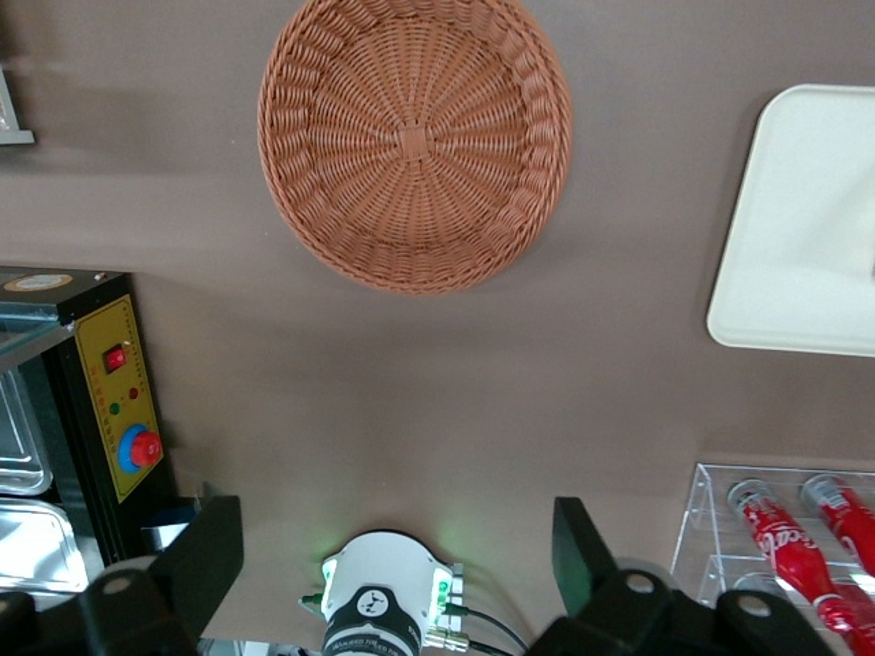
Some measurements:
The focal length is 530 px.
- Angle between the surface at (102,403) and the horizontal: 89°
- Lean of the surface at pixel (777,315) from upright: 89°
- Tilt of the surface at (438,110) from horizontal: 1°
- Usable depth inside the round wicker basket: 4cm
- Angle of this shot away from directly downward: 23°
